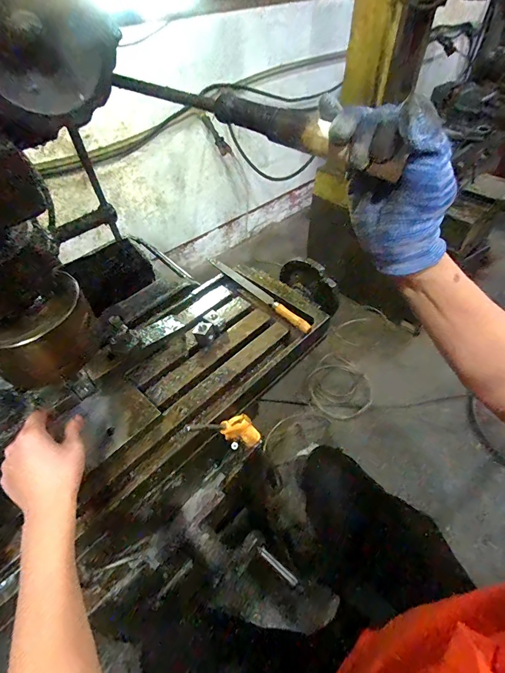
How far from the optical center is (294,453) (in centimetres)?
117.5

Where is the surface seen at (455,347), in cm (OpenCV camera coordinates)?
(18.8, 1.0, 31.9)

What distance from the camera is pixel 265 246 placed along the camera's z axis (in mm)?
2342

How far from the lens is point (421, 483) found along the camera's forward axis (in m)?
1.266

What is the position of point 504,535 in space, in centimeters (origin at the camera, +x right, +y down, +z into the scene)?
(83.8, 66.2, 114.4)

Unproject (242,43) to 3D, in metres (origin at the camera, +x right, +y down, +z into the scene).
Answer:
(-0.046, -1.302, 1.528)

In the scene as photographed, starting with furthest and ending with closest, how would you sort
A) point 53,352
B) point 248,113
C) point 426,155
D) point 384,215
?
1. point 248,113
2. point 53,352
3. point 384,215
4. point 426,155

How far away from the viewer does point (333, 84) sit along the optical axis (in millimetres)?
1906

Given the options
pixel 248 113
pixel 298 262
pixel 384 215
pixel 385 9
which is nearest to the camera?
pixel 384 215

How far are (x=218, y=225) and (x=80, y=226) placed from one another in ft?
5.842

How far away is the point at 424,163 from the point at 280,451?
108.2cm

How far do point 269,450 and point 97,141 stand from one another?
1.399m

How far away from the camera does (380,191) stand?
26.8 cm

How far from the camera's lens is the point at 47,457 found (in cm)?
34.5

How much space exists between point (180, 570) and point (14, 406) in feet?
1.178

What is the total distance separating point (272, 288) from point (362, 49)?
4.014 feet

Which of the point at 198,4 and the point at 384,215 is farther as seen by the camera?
the point at 198,4

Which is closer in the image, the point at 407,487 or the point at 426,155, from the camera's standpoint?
the point at 426,155

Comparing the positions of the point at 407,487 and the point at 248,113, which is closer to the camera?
the point at 407,487

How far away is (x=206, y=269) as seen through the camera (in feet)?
7.140

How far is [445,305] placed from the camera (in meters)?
0.298

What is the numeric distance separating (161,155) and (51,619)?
5.740 feet

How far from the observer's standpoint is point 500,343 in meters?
0.312
